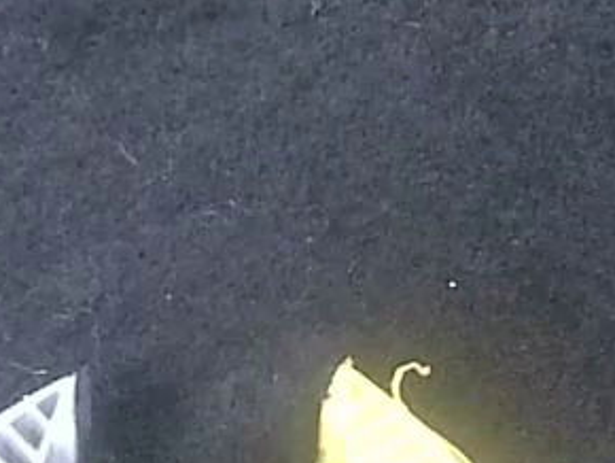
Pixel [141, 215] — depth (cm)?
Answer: about 13.6 cm
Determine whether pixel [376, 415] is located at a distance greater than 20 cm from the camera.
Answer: nope
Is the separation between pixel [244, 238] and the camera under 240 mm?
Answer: yep
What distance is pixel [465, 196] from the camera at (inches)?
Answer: about 6.0 in
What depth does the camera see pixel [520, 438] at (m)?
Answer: about 0.155 m
